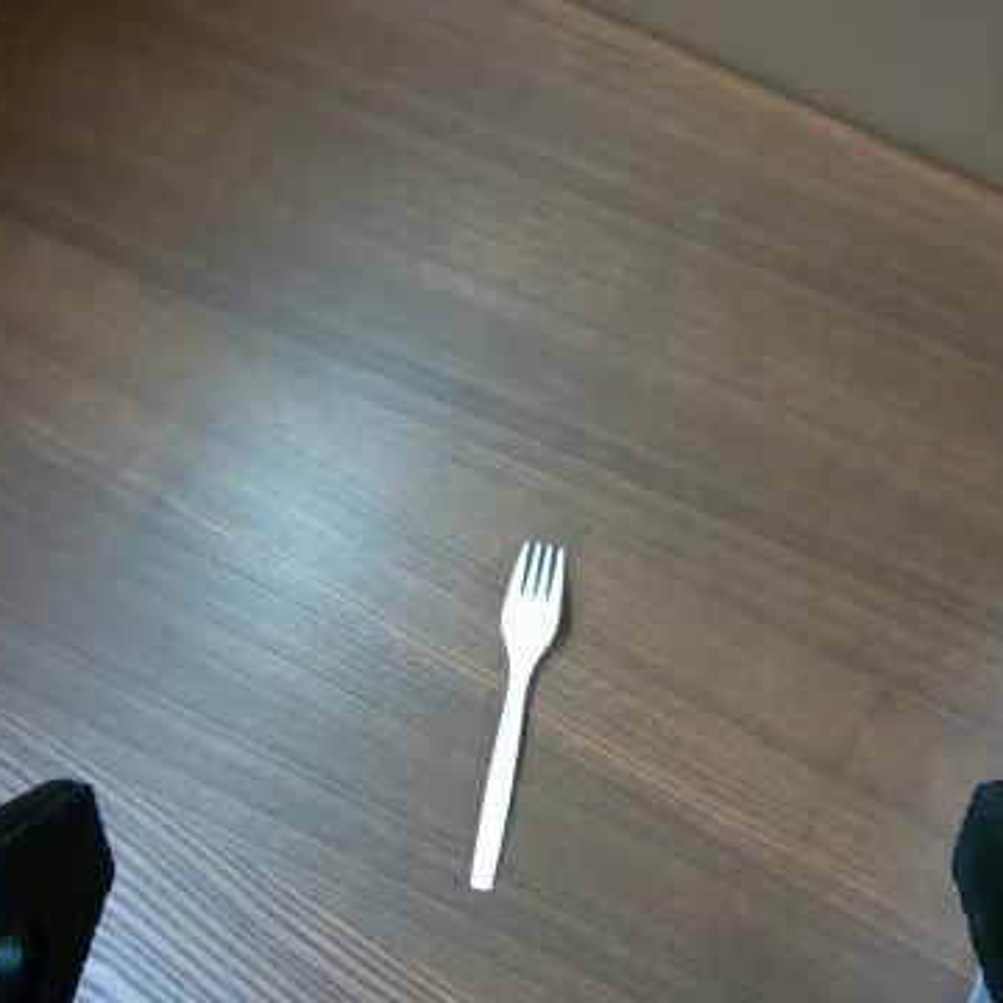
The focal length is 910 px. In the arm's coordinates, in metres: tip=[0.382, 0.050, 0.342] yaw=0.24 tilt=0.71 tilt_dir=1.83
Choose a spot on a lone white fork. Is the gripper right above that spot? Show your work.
Lone white fork: at (511, 714)
Spot straight below the gripper: (549, 755)
Error right in the image: about -0.019 m
Error up in the image: about 0.020 m
Image right, in the arm's axes = (cos(yaw), sin(yaw)) = (cos(0.24), sin(0.24)) = (0.971, 0.238)
Image up, in the arm's axes = (-sin(yaw), cos(yaw)) = (-0.238, 0.971)
Move = error right * image right + error up * image up = -0.019 * (0.971, 0.238) + 0.020 * (-0.238, 0.971) = (-0.023, 0.015) m
New position = tip + move = (0.382, 0.050) + (-0.023, 0.015) = (0.359, 0.065) m
Length of the move = sqrt((-0.023)^2 + 0.015^2) = 0.027 m
Lined up (within 0.02 m)? 0.027 >= 0.02, so no
